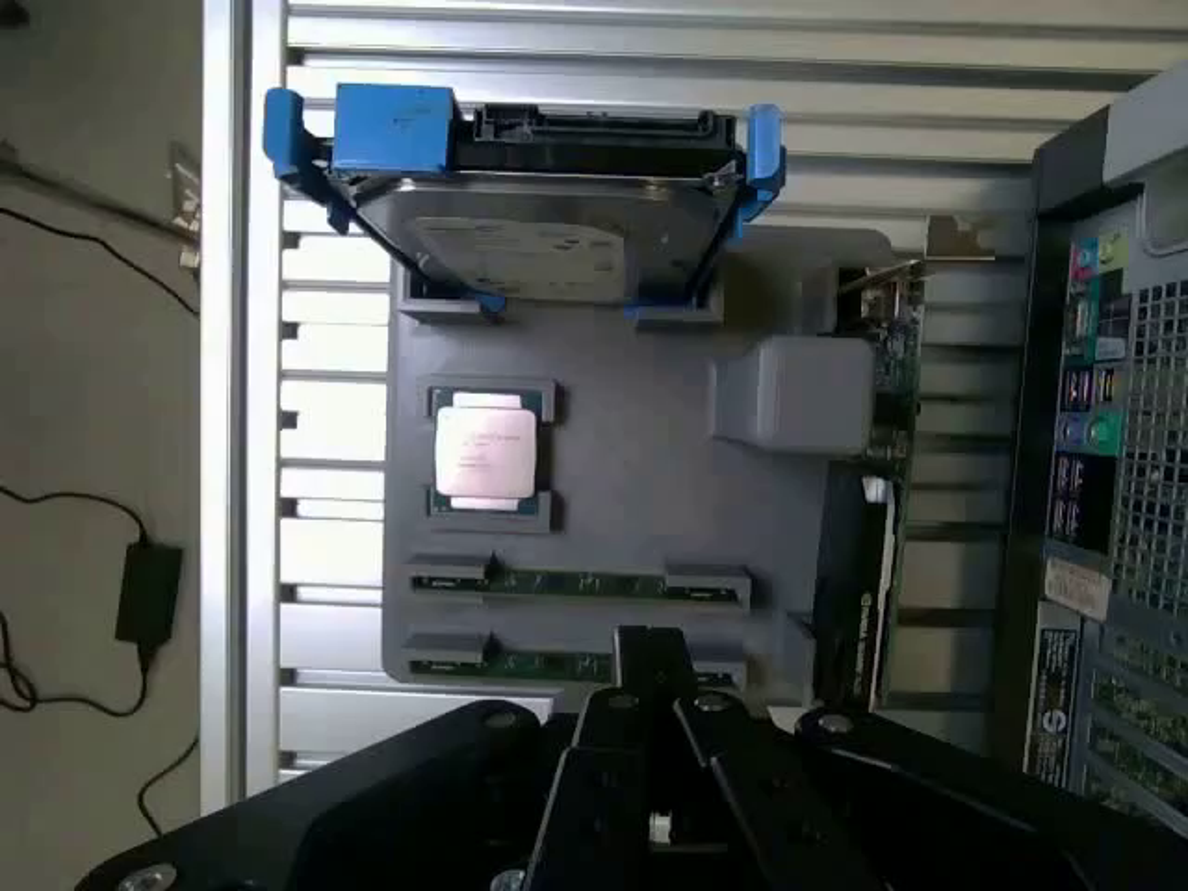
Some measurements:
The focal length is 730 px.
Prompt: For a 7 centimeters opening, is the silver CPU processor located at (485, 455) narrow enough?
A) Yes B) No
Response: A) Yes

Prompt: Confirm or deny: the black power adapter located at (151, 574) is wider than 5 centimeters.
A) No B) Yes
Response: B) Yes

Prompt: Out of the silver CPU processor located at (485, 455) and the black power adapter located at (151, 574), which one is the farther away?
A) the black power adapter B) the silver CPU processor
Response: A) the black power adapter

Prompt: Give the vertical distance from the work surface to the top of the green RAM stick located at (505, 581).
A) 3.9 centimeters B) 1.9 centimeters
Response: B) 1.9 centimeters

